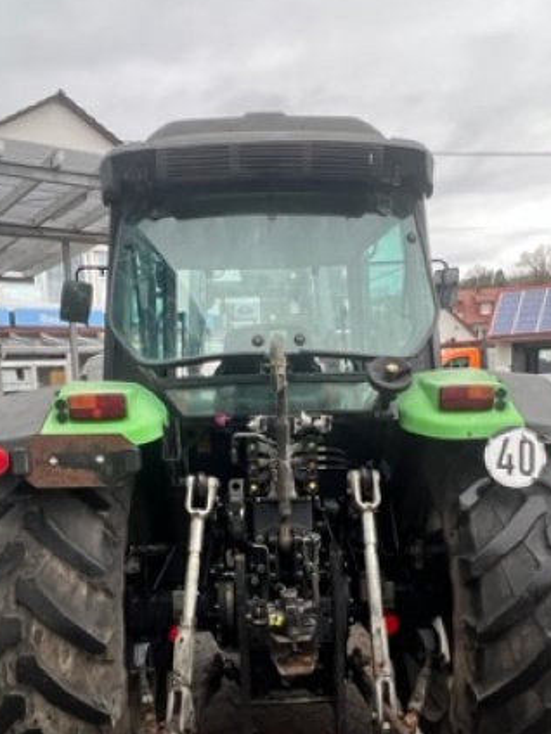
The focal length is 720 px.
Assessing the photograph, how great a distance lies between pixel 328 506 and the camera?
108 inches

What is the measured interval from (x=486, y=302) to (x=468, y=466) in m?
35.4

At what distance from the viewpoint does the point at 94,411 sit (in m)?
2.24

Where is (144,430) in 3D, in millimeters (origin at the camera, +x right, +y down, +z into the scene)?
(-413, 206, 2283)

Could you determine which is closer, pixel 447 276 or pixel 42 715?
pixel 42 715

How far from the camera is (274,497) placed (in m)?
2.45

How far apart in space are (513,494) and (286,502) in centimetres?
72

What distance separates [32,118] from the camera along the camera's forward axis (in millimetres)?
20109

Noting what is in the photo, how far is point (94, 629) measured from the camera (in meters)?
2.05

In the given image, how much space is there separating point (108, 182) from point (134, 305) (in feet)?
1.58

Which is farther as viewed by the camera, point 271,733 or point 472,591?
point 271,733

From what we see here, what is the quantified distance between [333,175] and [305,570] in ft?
5.00

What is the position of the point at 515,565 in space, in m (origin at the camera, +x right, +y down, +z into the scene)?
(0.72, 0.60, 2.10)

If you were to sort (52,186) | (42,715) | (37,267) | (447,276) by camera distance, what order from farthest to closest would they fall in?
(37,267), (52,186), (447,276), (42,715)

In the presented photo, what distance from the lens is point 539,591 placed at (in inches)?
81.1

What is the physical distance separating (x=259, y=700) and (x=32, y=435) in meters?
1.19

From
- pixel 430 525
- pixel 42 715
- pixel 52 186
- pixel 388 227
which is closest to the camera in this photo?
pixel 42 715

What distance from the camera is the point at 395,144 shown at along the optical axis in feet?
9.60

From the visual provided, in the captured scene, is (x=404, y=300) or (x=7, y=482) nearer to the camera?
(x=7, y=482)

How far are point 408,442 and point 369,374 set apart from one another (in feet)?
1.86

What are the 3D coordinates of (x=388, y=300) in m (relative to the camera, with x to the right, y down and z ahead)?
(0.47, -0.26, 3.09)

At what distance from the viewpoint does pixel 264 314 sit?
2.98 m

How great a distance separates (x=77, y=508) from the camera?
7.28 ft
